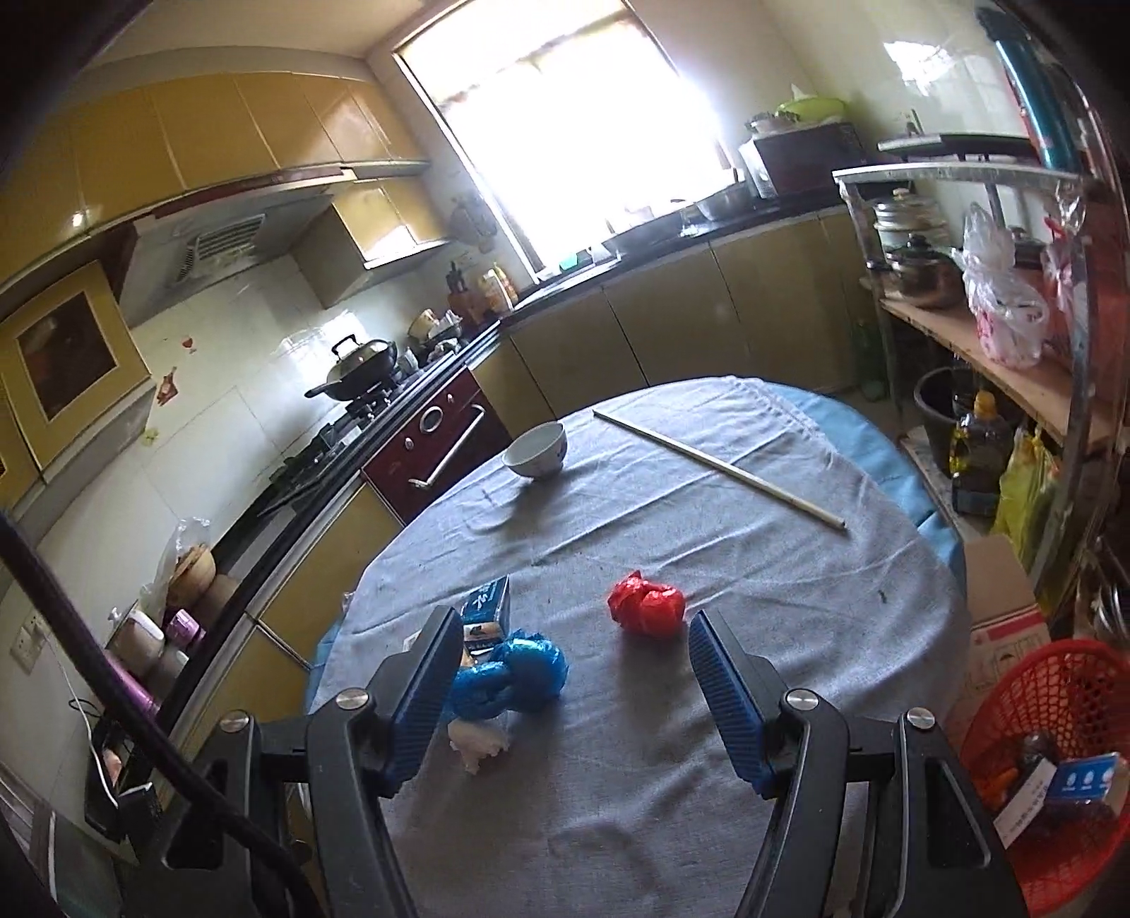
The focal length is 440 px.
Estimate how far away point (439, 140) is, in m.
1.574
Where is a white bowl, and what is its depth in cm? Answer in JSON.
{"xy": [535, 454], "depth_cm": 67.0}
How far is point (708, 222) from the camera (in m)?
1.437
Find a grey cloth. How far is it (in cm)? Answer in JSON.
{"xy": [614, 804], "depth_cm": 26.2}
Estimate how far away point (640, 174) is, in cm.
163.4
